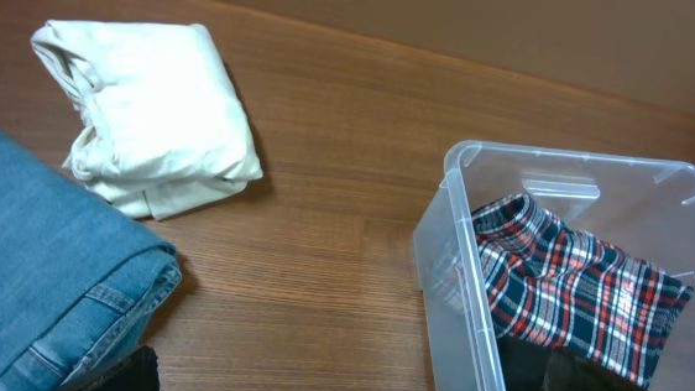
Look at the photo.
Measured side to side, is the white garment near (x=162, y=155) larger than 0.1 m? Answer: yep
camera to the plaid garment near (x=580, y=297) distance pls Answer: 0.377 m
